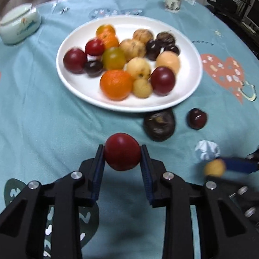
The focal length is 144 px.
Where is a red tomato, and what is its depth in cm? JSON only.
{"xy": [122, 151], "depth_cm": 10.7}
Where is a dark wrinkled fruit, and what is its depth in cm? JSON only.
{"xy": [159, 124], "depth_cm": 17.7}
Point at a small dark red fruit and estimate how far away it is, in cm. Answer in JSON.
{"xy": [197, 118], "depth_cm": 18.3}
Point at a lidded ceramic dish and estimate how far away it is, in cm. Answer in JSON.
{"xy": [19, 24], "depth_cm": 24.8}
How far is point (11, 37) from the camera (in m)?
0.26
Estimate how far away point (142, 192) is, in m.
0.15
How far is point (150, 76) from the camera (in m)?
0.20
